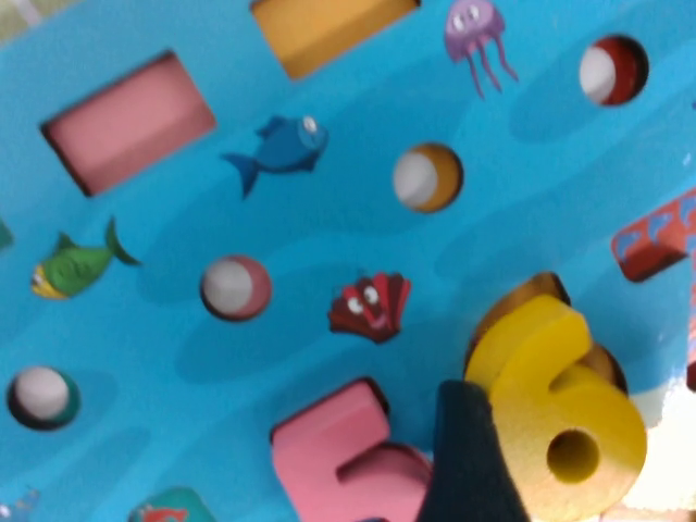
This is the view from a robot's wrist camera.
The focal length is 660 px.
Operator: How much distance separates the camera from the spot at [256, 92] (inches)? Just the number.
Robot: 4.2
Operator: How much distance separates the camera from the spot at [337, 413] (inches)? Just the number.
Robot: 4.6
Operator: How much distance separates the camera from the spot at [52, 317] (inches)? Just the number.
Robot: 4.4
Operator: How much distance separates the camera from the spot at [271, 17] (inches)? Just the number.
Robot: 4.2
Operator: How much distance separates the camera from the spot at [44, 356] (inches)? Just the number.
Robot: 4.4
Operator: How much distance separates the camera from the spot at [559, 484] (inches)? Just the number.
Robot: 4.5
